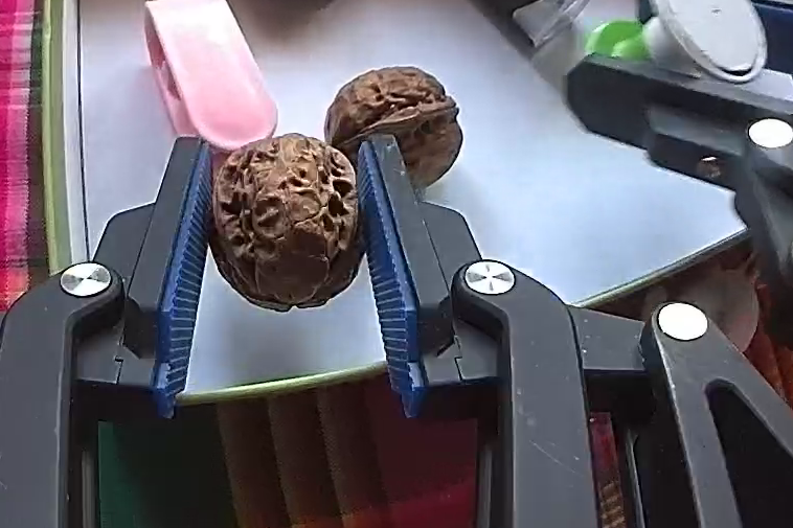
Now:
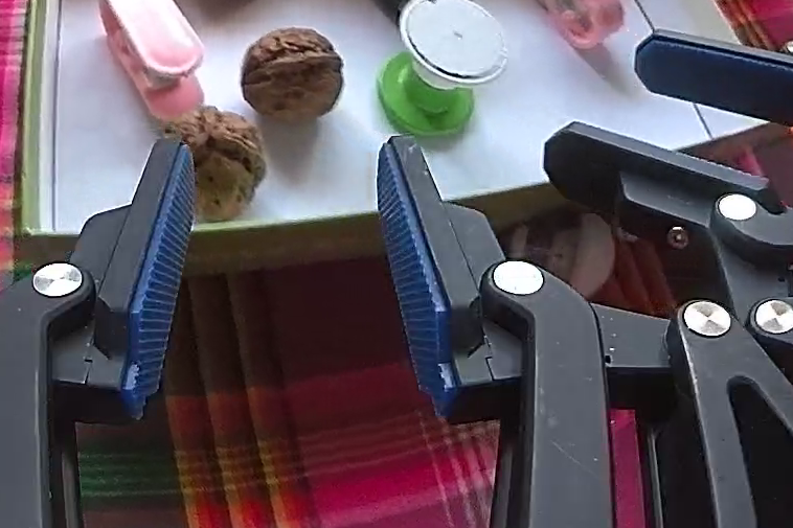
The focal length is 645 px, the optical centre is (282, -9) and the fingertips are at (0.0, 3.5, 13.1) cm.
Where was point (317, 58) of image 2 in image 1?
[431, 110]
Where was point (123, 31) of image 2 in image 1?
[170, 67]
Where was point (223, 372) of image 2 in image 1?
[312, 499]
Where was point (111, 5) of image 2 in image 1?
[157, 29]
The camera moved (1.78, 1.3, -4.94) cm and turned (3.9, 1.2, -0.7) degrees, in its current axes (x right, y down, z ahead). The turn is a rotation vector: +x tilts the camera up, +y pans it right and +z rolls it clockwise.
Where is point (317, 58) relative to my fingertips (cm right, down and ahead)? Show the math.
In image 1: (431, 110)
Lens distortion: small
With the camera's turn undone = (431, 110) rotated by (-3.9, -1.2, 0.7) degrees = (417, 157)
Disparity in x = 417 - 317 = 100 px
Pixels from centre = 417 - 282 = 135 px
Depth = (focal length × move right - pixels from centre × move ahead) / disparity = (645 × 1.78 - 135 × (-4.94)) / 100 = (1148.1 - (-666.9)) / 100 = 1815 / 100 = 18.1 cm
Right of the camera = (x - centre x) × depth / focal length = (317 - 282) × 18.1 / 645 = 1.0 cm
Down from the camera = (y - centre y) × depth / focal length = (58 - (-9)) × 18.1 / 645 = 1.9 cm
From the fingertips = (right, down, depth) - fingertips = (1.0, 1.9, 18.1) - (0.0, 3.5, 13.1) = (1.0, -1.6, 5.0) cm
Between the fingers? no
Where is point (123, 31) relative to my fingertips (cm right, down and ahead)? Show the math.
In image 1: (170, 67)
Lens distortion: small
With the camera's turn undone = (170, 67) rotated by (-3.9, -1.2, 0.7) degrees = (154, 111)
Disparity in y = 111 - 31 = 80 px
Pixels from centre = 111 - (-9) = 120 px
Depth = (focal length × move down - pixels from centre × move ahead) / disparity = (645 × 1.3 - 120 × (-4.94)) / 80 = (838.5 - (-592.8)) / 80 = 1431.3 / 80 = 17.9 cm
Right of the camera = (x - centre x) × depth / focal length = (123 - 282) × 17.9 / 645 = -4.4 cm
Down from the camera = (y - centre y) × depth / focal length = (31 - (-9)) × 17.9 / 645 = 1.1 cm
From the fingertips = (right, down, depth) - fingertips = (-4.4, 1.1, 17.9) - (0.0, 3.5, 13.1) = (-4.4, -2.4, 4.8) cm
Between the fingers? no
